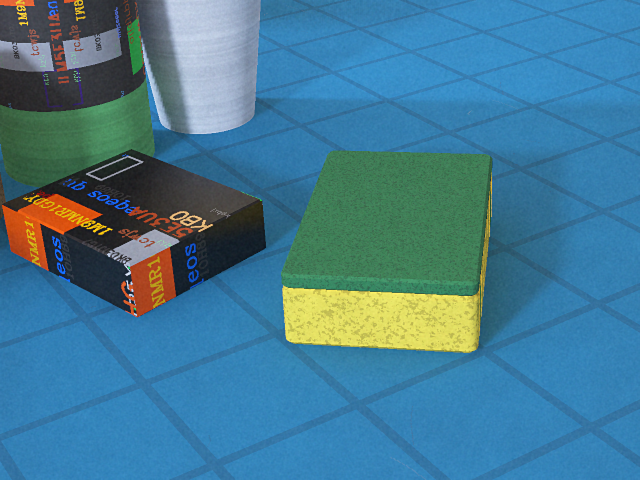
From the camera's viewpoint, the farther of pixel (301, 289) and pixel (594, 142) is pixel (594, 142).
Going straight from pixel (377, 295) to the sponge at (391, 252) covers 2.1 cm.
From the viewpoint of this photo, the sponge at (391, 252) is 44.7 cm away.
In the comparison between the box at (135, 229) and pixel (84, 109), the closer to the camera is the box at (135, 229).
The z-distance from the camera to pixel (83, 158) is 57.6 cm.
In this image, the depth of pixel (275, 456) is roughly 39.4 cm.
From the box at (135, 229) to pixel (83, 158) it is 10.2 cm.
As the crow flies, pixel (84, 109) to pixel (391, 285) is 20.6 cm.
